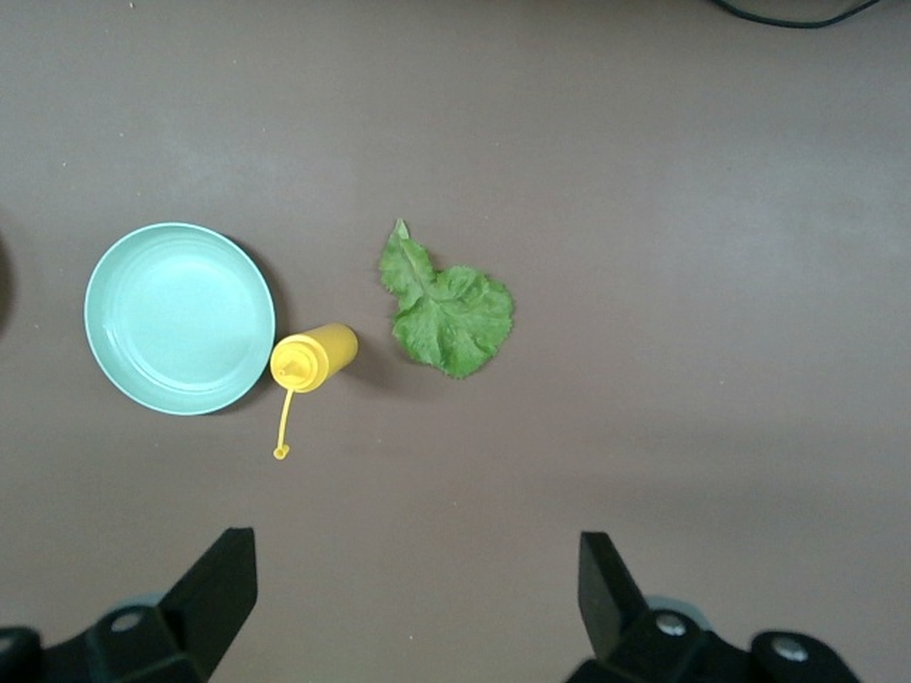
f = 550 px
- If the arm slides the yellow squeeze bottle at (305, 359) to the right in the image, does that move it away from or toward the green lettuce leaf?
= toward
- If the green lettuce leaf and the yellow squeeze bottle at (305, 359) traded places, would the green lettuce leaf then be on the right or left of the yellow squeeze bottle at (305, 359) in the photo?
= left
